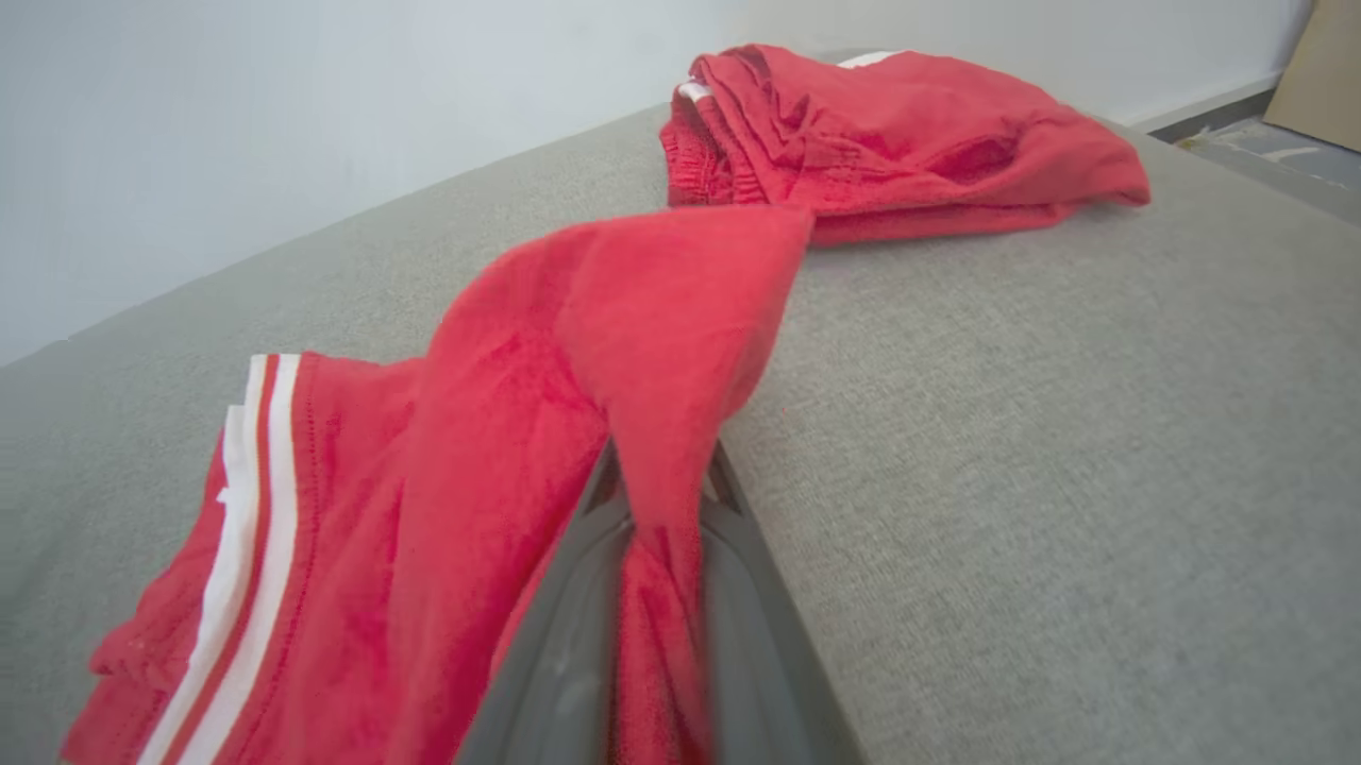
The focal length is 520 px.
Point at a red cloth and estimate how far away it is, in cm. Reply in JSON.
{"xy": [914, 145], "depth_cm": 19.5}
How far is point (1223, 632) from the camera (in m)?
0.107
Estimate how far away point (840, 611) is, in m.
0.126
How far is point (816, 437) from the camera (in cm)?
15.5
